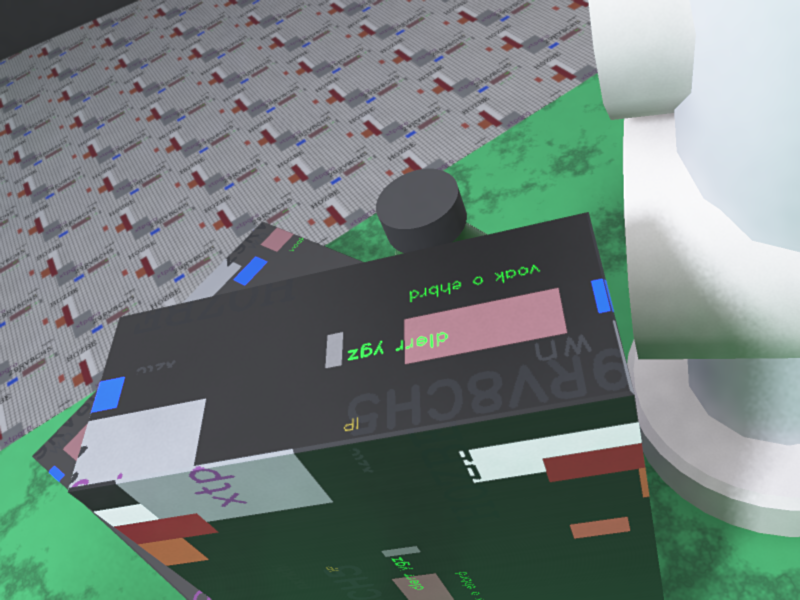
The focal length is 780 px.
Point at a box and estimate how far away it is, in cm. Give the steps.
Pixel: (385, 431)
Opposite edges: (69, 485), (635, 404)
Apparent span = sqrt((635 - 69)**2 + (485 - 404)**2) = 572 px
Actual span ~ 14.6 cm
Distance = focal length * actual span / apparent span = 780 * 14.6 / 572 = 19.9 cm
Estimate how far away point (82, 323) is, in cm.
197.6
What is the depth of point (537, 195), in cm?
53.9
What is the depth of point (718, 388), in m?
0.338
